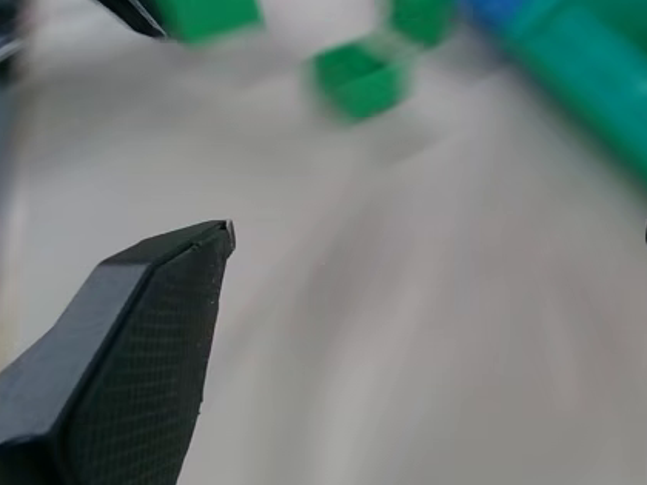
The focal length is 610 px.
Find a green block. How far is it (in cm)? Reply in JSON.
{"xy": [205, 5], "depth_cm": 24.2}
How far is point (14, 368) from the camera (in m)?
0.060
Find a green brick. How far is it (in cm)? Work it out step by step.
Location: (364, 82)
Edges: (323, 93), (402, 64)
Apparent size = √((402 - 323)² + (93 - 64)²) = 84 px
True size ≈ 3.6 cm
Distance from the camera = focal length · true size / apparent size = 610 · 3.6 / 84 = 26.1 cm
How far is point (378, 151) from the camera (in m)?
0.257
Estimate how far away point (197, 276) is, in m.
0.087
